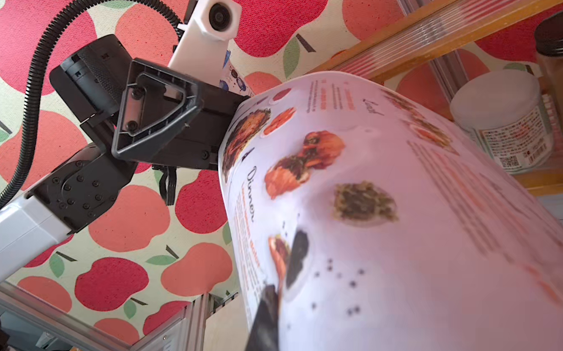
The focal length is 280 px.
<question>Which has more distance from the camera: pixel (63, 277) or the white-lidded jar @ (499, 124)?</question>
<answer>pixel (63, 277)</answer>
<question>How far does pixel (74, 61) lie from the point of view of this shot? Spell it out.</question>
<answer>twenty-one centimetres</answer>
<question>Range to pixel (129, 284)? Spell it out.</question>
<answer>seventy-two centimetres</answer>
